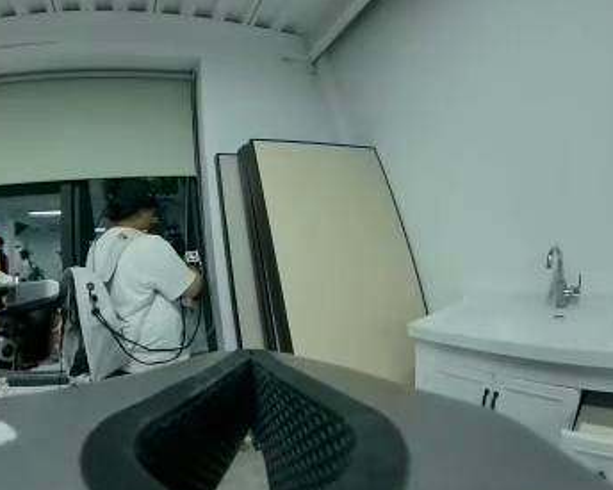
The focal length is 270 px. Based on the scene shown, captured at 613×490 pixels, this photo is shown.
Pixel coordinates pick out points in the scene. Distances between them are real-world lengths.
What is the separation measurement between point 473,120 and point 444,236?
63.7 cm

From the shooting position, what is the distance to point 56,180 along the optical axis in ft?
4.178

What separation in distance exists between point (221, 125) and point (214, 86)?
324 mm

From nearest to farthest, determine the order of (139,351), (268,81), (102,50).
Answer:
(139,351)
(102,50)
(268,81)

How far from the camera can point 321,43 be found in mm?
1840

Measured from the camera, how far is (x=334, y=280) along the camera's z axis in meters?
1.363

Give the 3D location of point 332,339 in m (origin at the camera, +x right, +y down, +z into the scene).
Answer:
(0.130, 0.451, 1.280)

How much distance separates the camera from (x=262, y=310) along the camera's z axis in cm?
148.9

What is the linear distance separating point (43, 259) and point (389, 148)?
2448mm

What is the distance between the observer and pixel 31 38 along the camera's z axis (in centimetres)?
89.7

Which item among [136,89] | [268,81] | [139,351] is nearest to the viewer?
[139,351]

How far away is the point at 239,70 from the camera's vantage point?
1.743 meters

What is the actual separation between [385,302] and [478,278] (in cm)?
50.5

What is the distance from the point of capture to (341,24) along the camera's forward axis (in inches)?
64.45

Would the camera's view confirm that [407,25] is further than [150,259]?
Yes

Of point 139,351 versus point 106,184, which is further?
point 106,184

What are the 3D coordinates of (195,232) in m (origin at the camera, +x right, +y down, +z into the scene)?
(-0.771, -0.080, 1.764)

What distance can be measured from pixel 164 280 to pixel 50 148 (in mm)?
1344

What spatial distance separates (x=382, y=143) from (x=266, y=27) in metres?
1.349

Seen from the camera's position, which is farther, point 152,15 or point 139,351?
point 152,15

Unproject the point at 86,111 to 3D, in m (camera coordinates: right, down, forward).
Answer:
(-1.502, -0.921, 1.343)

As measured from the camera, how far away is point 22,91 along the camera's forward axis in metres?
1.060

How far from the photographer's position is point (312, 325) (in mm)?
1253
